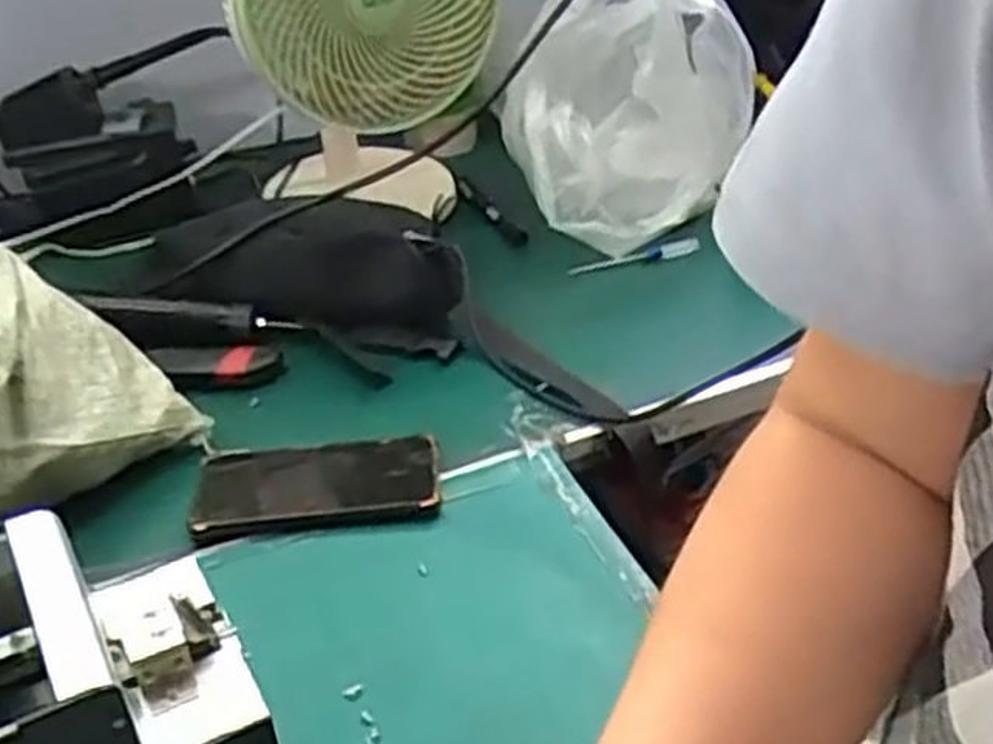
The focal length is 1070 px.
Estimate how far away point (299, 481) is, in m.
0.744
